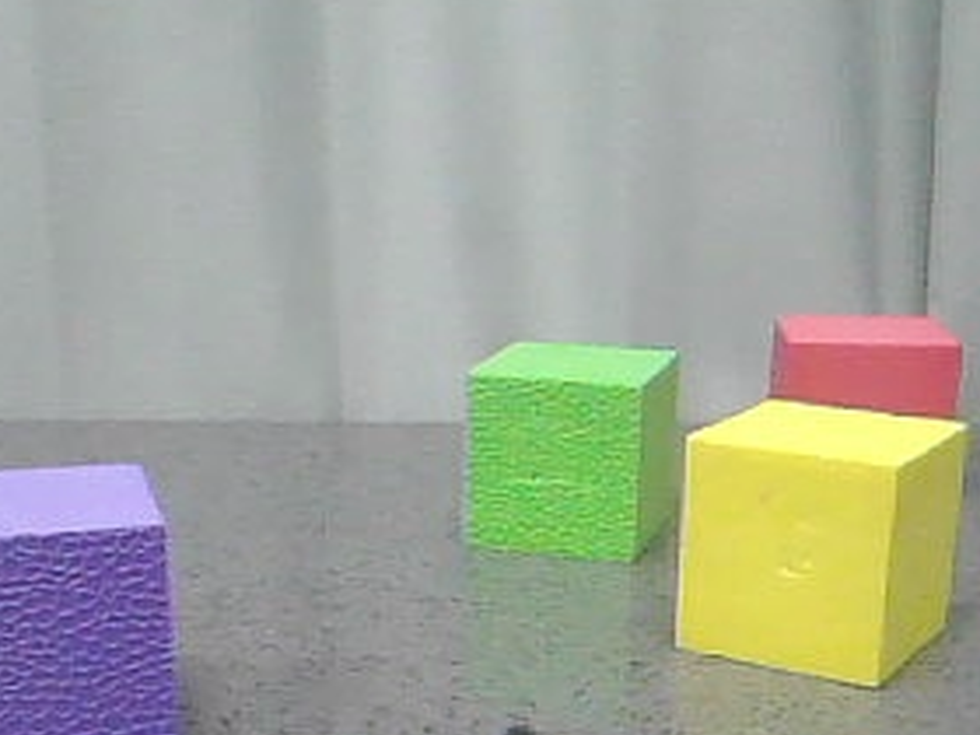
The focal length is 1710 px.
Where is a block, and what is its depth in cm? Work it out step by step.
Pixel: (824, 512)
Edge pixels: (685, 526), (952, 558)
Span in pixels = √((952 - 685)² + (558 - 526)²) = 269 px
Actual span ≈ 7.7 cm
Distance = focal length · actual span / span in pixels = 1710 · 7.7 / 269 = 48.9 cm
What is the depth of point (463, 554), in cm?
56.8
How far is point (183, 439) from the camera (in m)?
0.717
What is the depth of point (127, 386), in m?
0.747
